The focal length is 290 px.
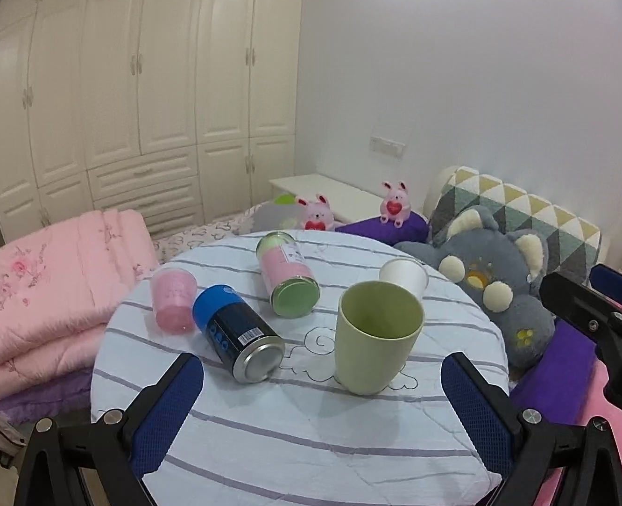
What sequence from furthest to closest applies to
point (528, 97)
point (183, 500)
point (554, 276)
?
point (528, 97) > point (183, 500) > point (554, 276)

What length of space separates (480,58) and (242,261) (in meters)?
1.251

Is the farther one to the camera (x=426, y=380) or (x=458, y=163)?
(x=458, y=163)

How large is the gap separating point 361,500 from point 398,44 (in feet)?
5.545

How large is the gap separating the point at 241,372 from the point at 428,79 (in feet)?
4.676

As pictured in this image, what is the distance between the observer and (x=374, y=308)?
283 millimetres

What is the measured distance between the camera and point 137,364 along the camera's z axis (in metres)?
0.279

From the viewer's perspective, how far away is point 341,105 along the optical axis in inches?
65.37

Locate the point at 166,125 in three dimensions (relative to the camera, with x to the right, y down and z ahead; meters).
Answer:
(-0.945, -0.847, 1.591)

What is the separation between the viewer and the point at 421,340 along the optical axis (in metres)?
0.336

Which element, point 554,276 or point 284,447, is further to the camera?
point 284,447

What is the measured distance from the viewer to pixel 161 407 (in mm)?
73

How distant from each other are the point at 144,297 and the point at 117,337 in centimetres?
9.1

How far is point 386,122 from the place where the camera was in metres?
1.420

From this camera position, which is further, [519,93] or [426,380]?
[519,93]

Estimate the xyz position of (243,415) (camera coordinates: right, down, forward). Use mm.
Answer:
(-67, 155, 241)

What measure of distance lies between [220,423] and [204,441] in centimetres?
2.5

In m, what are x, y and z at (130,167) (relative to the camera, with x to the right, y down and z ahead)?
(-1.180, -0.573, 1.556)

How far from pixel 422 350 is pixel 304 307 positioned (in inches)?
6.35

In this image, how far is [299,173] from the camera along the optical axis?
2250 mm

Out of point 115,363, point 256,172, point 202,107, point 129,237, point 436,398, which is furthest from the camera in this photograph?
point 256,172

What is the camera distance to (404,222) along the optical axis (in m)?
1.013

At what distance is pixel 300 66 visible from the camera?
1.857 m
